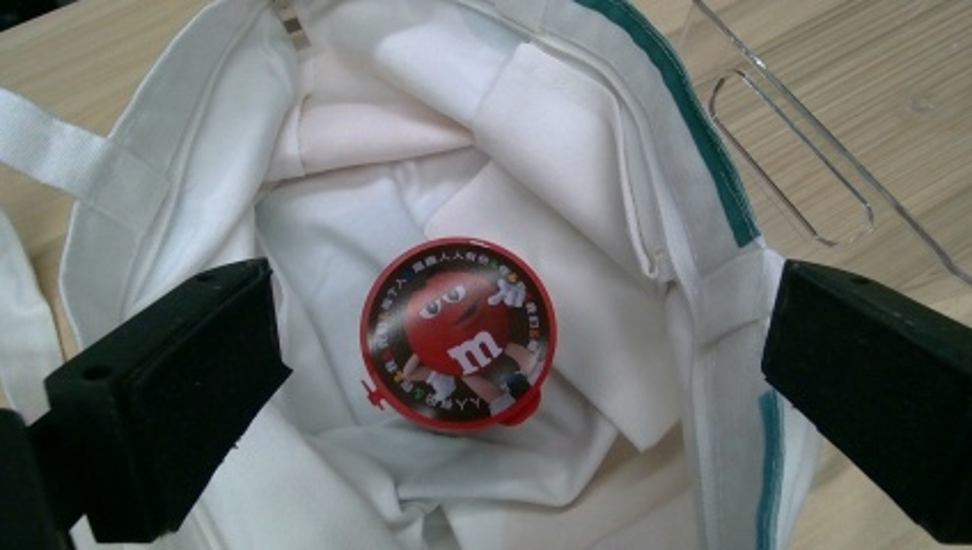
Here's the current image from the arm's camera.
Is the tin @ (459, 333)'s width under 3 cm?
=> No.
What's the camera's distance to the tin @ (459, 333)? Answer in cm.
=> 15.9 cm.
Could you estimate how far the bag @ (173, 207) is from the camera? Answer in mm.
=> 203 mm.
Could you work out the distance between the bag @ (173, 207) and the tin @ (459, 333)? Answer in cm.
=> 13.6 cm.
